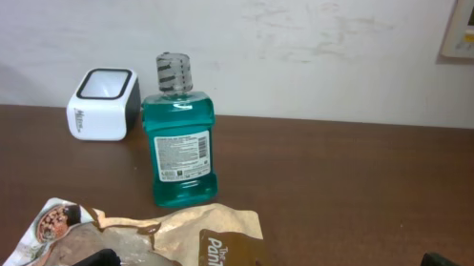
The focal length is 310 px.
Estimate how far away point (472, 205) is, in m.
0.413
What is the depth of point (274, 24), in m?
0.553
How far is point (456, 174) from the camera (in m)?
0.481
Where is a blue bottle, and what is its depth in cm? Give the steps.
Location: (178, 110)
Edges: (145, 130), (211, 127)
Apparent span = sqrt((211 - 145)**2 + (130 - 127)**2) = 66 px
Actual span ~ 6.8 cm
Depth = focal length * actual span / apparent span = 310 * 6.8 / 66 = 31.9 cm
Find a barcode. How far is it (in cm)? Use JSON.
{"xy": [201, 139], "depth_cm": 34.4}
